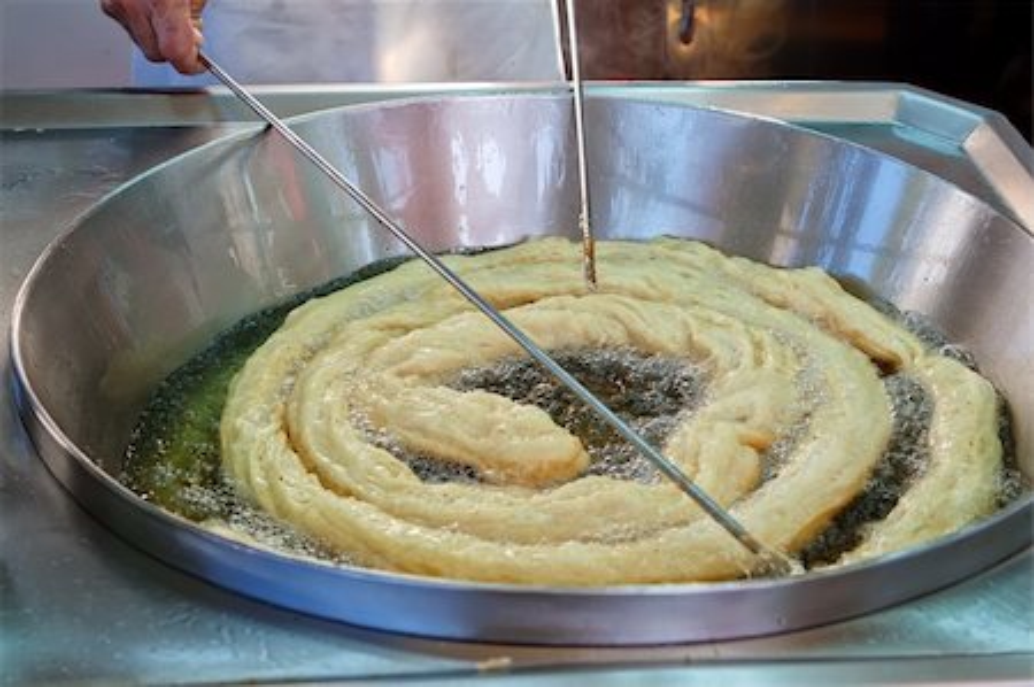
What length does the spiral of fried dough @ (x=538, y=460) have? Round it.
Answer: 0.5 meters.
